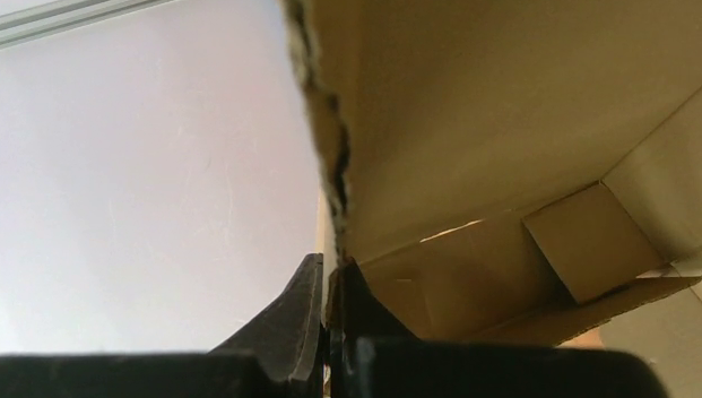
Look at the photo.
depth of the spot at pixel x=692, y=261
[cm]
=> It's about 26.0 centimetres away.
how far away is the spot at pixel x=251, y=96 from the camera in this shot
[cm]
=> I'd say 75.8 centimetres.
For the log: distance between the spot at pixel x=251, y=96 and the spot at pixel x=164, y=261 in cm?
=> I get 28.5 centimetres.
